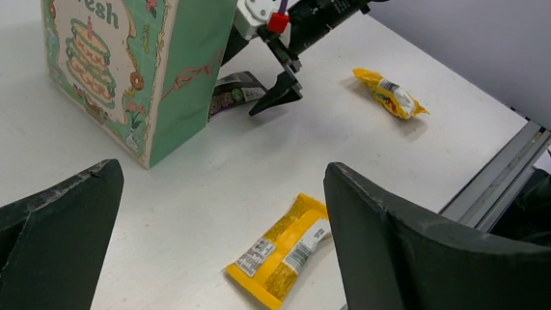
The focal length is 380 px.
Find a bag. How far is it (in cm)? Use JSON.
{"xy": [138, 0], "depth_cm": 33.2}
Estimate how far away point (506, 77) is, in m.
0.727
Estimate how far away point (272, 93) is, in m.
0.502
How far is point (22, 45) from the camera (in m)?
0.570
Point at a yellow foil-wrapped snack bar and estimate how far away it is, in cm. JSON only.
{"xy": [399, 103], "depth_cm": 59.1}
